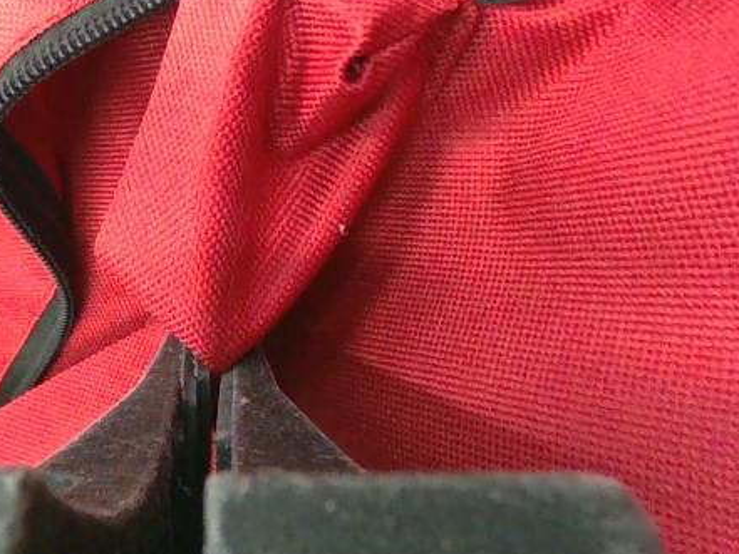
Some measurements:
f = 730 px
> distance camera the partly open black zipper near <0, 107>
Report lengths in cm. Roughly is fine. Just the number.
12
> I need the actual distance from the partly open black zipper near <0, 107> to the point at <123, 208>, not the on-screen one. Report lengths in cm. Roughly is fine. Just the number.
3
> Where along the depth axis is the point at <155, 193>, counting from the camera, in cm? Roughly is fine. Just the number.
11
